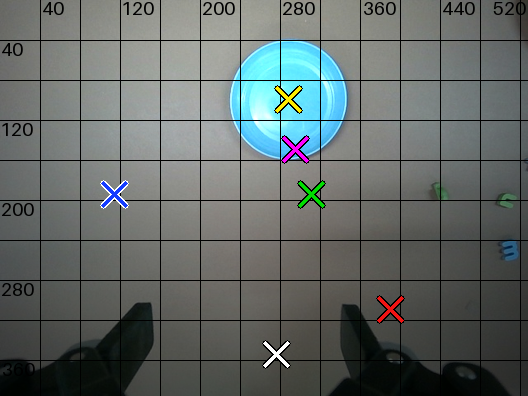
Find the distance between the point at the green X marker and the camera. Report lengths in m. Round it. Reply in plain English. I'd estimate 0.59 m.
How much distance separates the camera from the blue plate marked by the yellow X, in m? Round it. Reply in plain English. I'd say 0.57 m.
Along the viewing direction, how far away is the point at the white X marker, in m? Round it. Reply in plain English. I'd estimate 0.65 m.
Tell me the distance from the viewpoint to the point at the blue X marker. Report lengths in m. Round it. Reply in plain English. Close to 0.62 m.
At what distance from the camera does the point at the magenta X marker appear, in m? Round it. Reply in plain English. It's about 0.57 m away.
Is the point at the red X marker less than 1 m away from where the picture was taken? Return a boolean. true
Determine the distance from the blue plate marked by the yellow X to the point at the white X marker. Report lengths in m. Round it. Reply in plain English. That's roughly 0.50 m.
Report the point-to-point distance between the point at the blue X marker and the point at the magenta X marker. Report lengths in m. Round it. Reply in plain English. About 0.36 m apart.
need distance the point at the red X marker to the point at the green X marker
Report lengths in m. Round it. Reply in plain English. I get 0.27 m.
